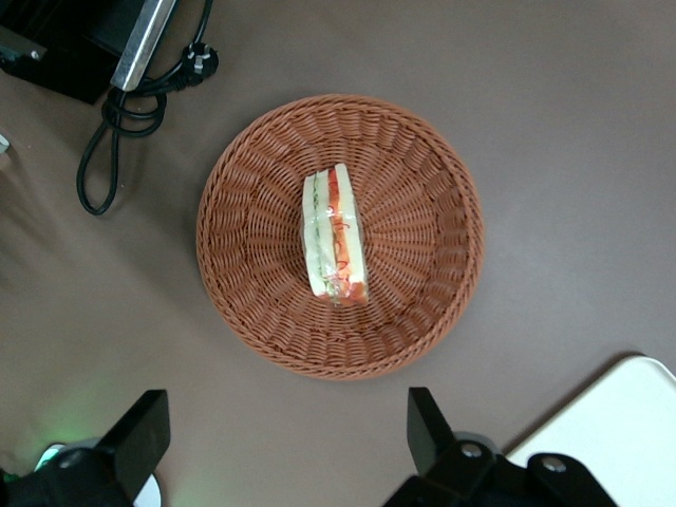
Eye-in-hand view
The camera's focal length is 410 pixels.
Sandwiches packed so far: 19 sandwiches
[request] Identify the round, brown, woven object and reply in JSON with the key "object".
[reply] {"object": "wicker basket"}
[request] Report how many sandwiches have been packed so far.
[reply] 19 sandwiches
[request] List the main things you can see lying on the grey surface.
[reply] Basket, wrapped sandwich, black cable, white board-like object
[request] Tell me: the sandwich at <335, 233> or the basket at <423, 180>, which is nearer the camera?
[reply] sandwich
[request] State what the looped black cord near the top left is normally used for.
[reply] It is normally used to carry electrical power or signals to a device.
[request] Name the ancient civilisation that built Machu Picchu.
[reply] The Inca
